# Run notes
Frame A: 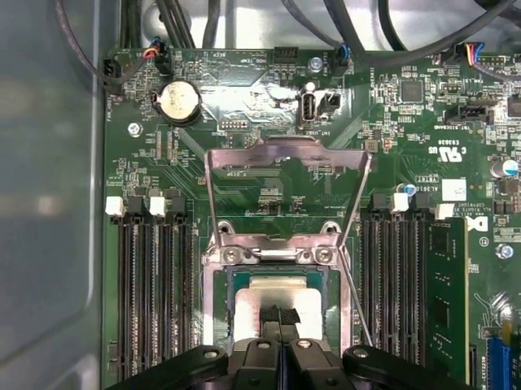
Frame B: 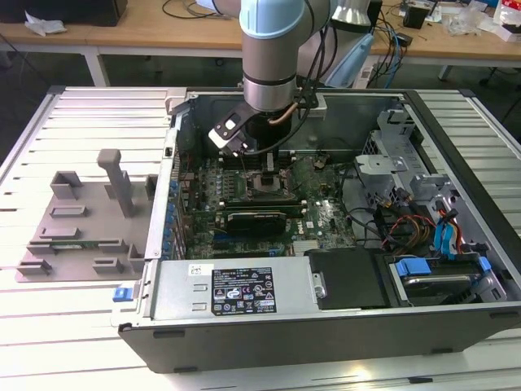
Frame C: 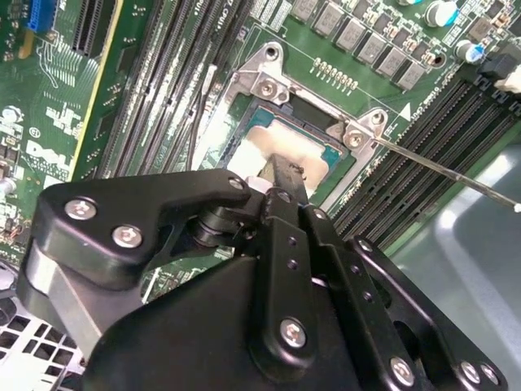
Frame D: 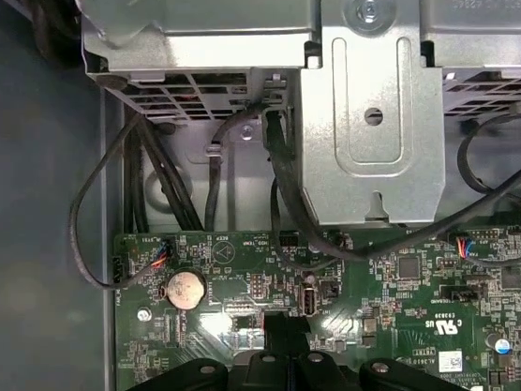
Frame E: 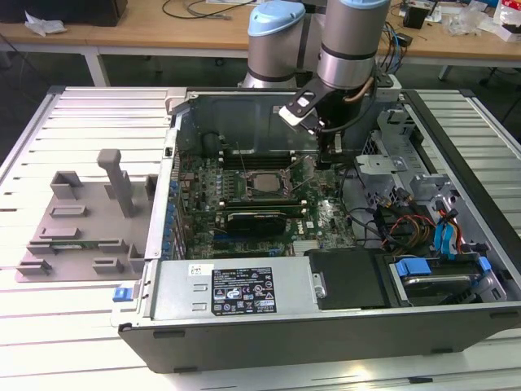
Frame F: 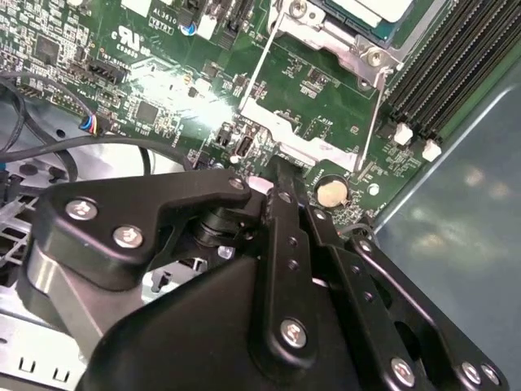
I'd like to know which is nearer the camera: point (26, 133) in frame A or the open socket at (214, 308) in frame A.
The nearer one is point (26, 133) in frame A.
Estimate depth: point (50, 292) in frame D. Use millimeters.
Around 148 millimetres.
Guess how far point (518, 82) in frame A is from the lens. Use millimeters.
That's 173 millimetres.
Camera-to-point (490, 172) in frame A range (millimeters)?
Maybe 172 millimetres.
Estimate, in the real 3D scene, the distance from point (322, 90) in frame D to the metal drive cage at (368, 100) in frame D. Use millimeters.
Straight line: 16 millimetres.
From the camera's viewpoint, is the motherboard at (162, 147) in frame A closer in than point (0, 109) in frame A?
no
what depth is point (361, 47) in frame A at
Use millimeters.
The camera is 148 millimetres from point (361, 47) in frame A.
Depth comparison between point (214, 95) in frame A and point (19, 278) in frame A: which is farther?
The more distant is point (214, 95) in frame A.
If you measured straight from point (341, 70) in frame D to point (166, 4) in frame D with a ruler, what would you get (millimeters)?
About 63 millimetres, straight-line.
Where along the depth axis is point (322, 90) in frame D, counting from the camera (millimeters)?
Estimated at 124 millimetres.
